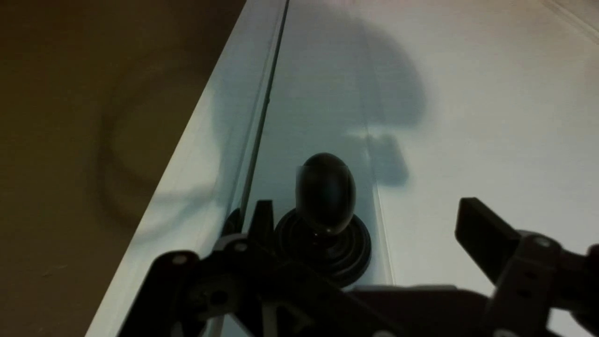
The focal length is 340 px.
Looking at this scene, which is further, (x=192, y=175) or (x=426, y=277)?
(x=192, y=175)

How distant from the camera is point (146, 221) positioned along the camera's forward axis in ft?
0.810

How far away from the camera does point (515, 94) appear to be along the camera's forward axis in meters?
0.384

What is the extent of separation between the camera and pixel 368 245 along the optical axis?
223mm

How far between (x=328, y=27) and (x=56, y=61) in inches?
13.74

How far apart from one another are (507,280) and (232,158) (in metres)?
0.233

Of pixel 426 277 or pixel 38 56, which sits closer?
pixel 426 277

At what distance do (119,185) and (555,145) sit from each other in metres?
0.390

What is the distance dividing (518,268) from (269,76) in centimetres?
33.3

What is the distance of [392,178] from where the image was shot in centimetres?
28.4

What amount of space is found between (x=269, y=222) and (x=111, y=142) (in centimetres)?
24.5

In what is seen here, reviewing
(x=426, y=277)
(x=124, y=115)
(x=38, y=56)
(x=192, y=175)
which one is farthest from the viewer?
(x=38, y=56)

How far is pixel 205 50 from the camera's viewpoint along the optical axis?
0.448m

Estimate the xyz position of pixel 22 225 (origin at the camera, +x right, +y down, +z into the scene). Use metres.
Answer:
(-0.201, 0.040, 0.248)

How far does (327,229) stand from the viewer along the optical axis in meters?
0.181

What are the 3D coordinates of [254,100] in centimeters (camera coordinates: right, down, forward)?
(-4.8, -7.1, 34.9)

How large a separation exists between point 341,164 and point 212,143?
14.7cm

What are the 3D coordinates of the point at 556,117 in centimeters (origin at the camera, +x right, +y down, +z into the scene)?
(26.4, -5.5, 35.7)

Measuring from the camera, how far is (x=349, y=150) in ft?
1.000

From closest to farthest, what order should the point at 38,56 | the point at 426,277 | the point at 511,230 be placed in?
the point at 511,230
the point at 426,277
the point at 38,56

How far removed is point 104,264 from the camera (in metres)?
0.230

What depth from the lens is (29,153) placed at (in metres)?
0.299
